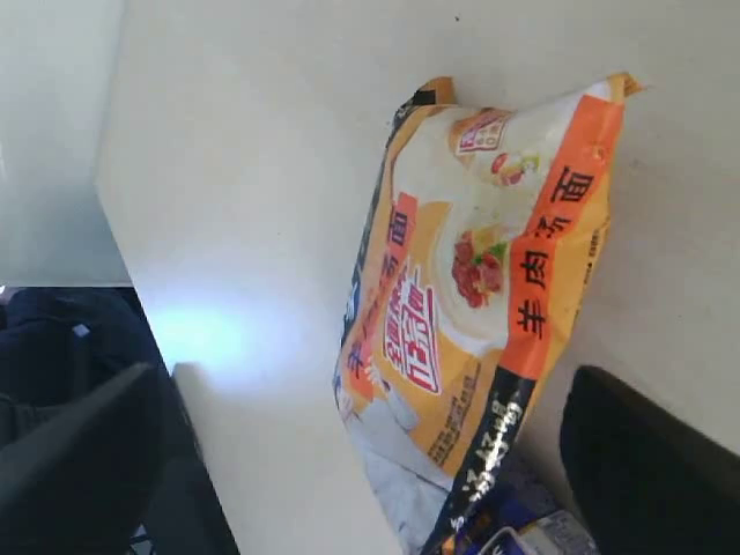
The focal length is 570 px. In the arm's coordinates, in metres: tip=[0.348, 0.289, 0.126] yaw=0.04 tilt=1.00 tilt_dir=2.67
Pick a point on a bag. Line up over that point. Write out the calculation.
Bag: at (487, 226)
Spot straight below the gripper: (668, 365)
Offset right in the picture: about -0.017 m
Offset up in the picture: about 0.045 m
Picture right, in the arm's axes = (cos(yaw), sin(yaw)) = (cos(0.04), sin(0.04)) = (0.999, 0.040)
Picture up, in the arm's axes = (-sin(yaw), cos(yaw)) = (-0.040, 0.999)
Move = offset right * picture right + offset up * picture up = -0.017 * (0.999, 0.040) + 0.045 * (-0.040, 0.999) = (-0.019, 0.044) m
Goal = tip + move = (0.348, 0.289) + (-0.019, 0.044) = (0.329, 0.333) m
Distance to move = sqrt((-0.019)^2 + 0.044^2) = 0.048 m
Lined up already (within 0.02 m)? 0.048 >= 0.02, so no
